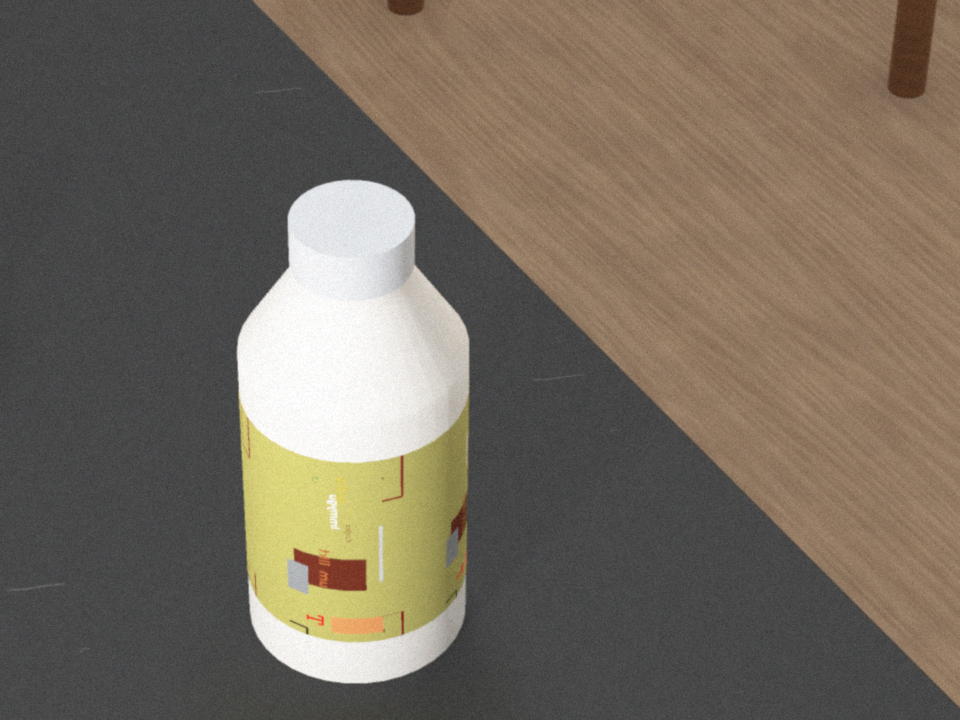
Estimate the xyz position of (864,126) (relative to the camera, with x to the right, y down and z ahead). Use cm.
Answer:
(27.6, -16.7, 218.1)

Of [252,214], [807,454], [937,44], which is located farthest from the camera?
[937,44]

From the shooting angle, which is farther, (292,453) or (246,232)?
(246,232)

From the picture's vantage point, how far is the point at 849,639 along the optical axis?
79.5 cm

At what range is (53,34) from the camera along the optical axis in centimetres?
100.1

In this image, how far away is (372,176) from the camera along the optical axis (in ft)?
3.100

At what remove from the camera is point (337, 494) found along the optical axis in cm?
73.8

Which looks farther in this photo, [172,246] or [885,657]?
[172,246]

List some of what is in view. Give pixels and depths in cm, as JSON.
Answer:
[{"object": "bottle", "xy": [354, 445], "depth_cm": 72.8}]

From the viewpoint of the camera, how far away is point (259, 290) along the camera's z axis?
0.902 metres

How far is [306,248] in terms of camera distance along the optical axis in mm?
711

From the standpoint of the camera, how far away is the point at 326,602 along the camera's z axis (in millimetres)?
763

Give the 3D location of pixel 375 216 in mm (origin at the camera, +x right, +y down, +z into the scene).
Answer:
(-25, -34, 720)

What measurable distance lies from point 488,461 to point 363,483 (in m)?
0.114

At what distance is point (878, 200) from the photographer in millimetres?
2115

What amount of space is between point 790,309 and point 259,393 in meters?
1.318

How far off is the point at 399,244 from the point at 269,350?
0.144ft

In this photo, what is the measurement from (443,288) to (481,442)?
0.226 ft
